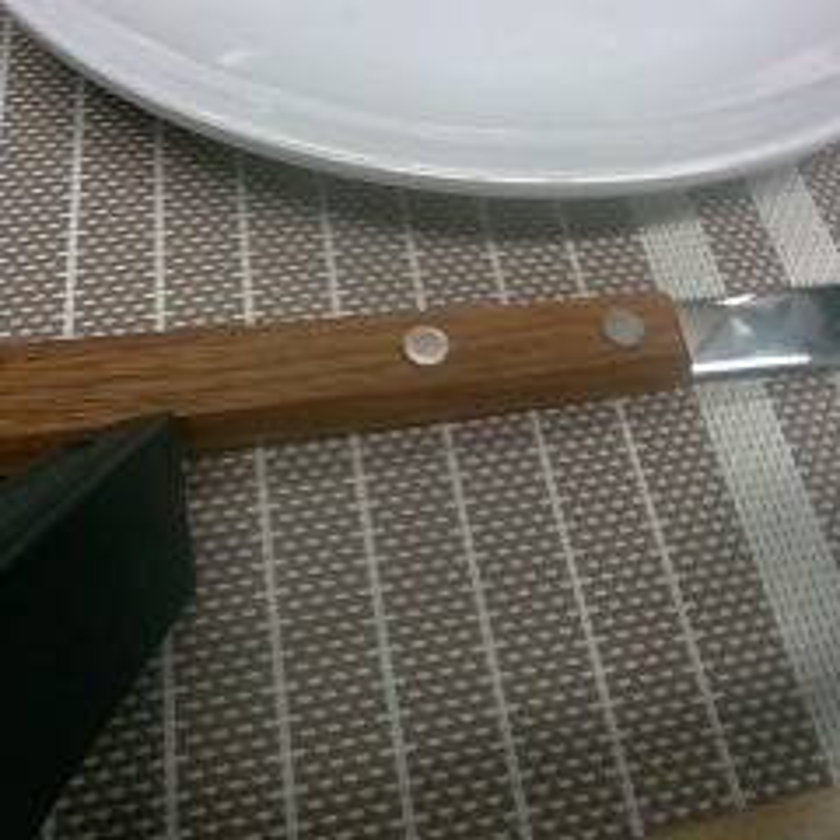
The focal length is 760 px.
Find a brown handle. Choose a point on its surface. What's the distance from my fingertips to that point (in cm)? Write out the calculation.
Where the fingertips would meet: pixel (554, 471), depth ≈ 11.4 cm
Brown handle: pixel (323, 376), depth ≈ 9.6 cm
Ahead = object depth - fingertip depth = 9.6 - 11.4 = -1.8 cm
Right of the fingertips ≈ -3.1 cm
Down from the fingertips ≈ -1.3 cm
Distance = √(ahead² + right² + down²) = √((-1.8)² + (-3.1)² + (-1.3)²) = 3.8 cm
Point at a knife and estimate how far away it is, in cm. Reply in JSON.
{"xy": [271, 383], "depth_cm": 9.5}
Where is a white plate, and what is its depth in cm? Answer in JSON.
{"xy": [491, 96], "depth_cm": 13.2}
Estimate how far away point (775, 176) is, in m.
0.134
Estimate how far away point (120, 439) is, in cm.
7.5
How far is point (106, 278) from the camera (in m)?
0.113
